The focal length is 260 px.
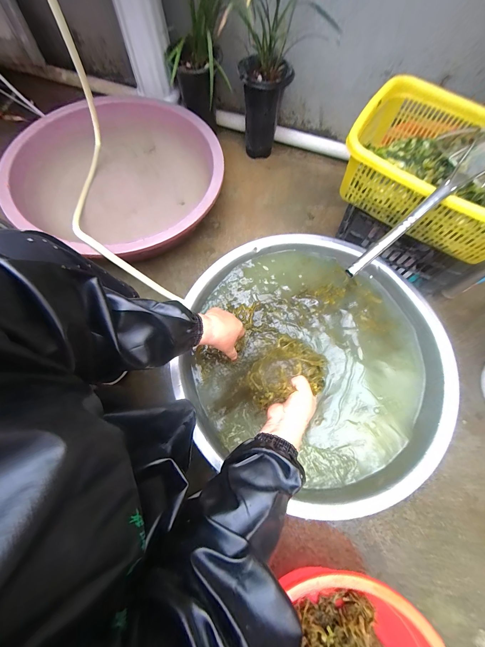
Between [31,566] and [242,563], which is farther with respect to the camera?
[242,563]

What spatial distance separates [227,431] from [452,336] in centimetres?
76.0

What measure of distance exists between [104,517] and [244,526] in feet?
0.507

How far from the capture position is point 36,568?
14.4 cm

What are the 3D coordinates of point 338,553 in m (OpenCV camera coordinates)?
(0.232, 0.553, 0.619)

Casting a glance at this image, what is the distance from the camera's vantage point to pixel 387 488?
525mm

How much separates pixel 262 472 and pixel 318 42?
1.160 meters

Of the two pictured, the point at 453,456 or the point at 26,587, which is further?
the point at 453,456

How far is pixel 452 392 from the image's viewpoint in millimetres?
597

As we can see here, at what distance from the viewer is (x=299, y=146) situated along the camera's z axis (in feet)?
3.482

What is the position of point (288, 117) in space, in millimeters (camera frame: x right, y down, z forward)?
(186, -828, 1036)

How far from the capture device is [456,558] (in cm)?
61.9

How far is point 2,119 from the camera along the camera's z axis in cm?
100.0

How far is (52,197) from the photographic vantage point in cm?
87.4

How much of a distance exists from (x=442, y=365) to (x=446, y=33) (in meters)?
0.937

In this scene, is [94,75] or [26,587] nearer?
[26,587]

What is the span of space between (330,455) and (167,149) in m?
1.101

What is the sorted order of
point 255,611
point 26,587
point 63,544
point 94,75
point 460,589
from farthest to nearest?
point 94,75 → point 460,589 → point 255,611 → point 63,544 → point 26,587

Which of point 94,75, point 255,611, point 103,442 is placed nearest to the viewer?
point 103,442

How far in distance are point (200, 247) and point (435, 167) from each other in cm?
67.4

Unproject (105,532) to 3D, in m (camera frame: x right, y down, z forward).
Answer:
(-0.104, 0.159, 0.196)

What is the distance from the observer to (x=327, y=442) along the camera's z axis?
0.599 m

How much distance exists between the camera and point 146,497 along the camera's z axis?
12.38 inches
